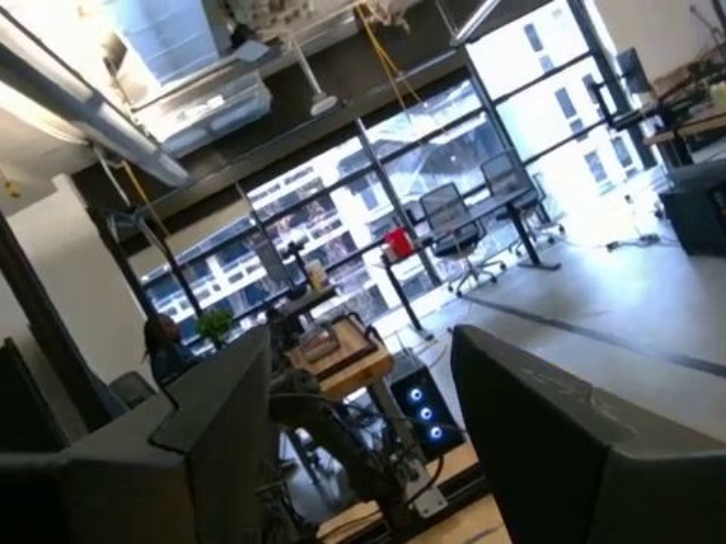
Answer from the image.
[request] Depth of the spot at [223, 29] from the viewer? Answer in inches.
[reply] ~116.1 in
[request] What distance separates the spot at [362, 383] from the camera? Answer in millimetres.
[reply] ~1900 mm
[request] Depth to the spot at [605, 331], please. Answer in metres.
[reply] ~3.222 m
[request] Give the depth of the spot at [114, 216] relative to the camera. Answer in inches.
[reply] ~81.0 in
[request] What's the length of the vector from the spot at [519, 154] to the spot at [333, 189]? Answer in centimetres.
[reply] ~184.8 cm
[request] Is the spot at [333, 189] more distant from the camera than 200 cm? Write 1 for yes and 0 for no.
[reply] 1
